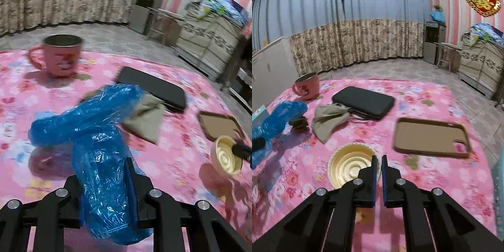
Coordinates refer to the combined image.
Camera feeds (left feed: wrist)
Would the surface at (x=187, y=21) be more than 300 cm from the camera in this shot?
No
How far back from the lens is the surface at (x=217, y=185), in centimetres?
The depth is 21.0 cm.
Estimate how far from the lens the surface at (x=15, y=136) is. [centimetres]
17.3 cm or so.
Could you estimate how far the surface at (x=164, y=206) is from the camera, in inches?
2.6 in or so.
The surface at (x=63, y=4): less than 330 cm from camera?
Yes
